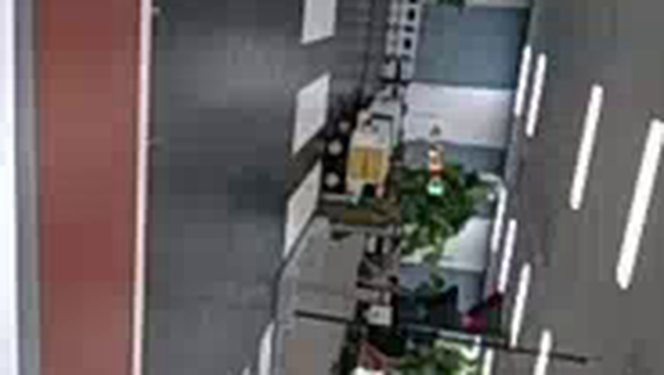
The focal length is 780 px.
[request] Roughly how much farther back than the point at [377, 124] is the point at [431, 113], in m? Answer in a sentence.
[reply] The point at [431, 113] sits 6.49 m further back.
[request] Estimate depth: the point at [77, 182]. In m, please. Answer in a sentence.
[reply] It's roughly 2.55 m from the lens.
[request] Does the camera see the point at [427, 365] at a greater distance than the point at [81, 347]? (yes/no)
[reply] Yes.
[request] Out of the point at [81, 355] and the point at [550, 232], which one is the farther away? Answer in a sentence.
[reply] The point at [550, 232] is farther.
[request] Straight-line distance, the point at [77, 182] to the point at [81, 355], in m? Tell me briefly.
[reply] Roughly 0.66 m.
[request] How much distance lies between the point at [81, 347] and the point at [431, 113], point to point, in m? Tell me briefly.
[reply] 13.57 m
